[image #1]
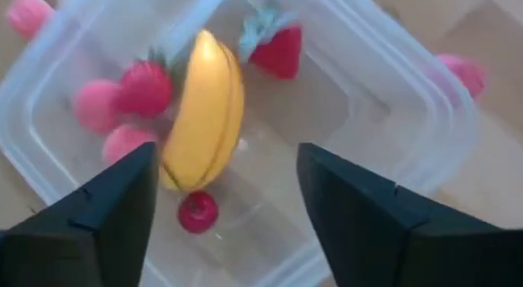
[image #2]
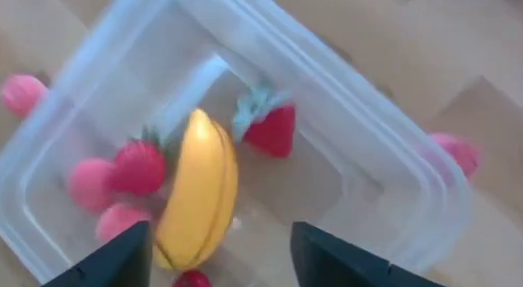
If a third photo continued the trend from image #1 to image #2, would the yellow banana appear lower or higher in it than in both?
lower
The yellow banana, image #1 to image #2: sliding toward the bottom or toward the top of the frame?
toward the bottom
